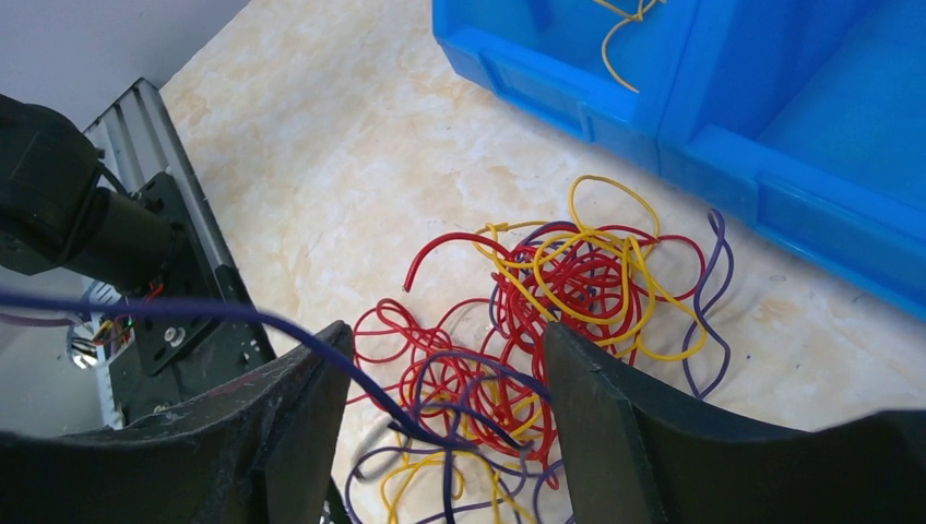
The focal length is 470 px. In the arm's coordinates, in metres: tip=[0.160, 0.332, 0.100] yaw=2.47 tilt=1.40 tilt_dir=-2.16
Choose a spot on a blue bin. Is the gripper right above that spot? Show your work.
Blue bin: at (773, 119)
Where the gripper would land: (523, 390)
Offset right in the picture ≈ 0.131 m
Offset up in the picture ≈ 0.113 m
Picture right, in the arm's axes = (cos(yaw), sin(yaw)) = (cos(2.47), sin(2.47)) = (-0.783, 0.622)
Picture up, in the arm's axes = (-sin(yaw), cos(yaw)) = (-0.622, -0.783)
Move = offset right × picture right + offset up × picture up = 0.131 × (-0.783, 0.622) + 0.113 × (-0.622, -0.783) = (-0.173, -0.007) m
Goal = tip + move = (0.160, 0.332) + (-0.173, -0.007) = (-0.013, 0.325) m
Length of the move = √((-0.173)² + (-0.007)²) = 0.173 m
Lined up (within 0.02 m)? 0.173 ≥ 0.02, so no
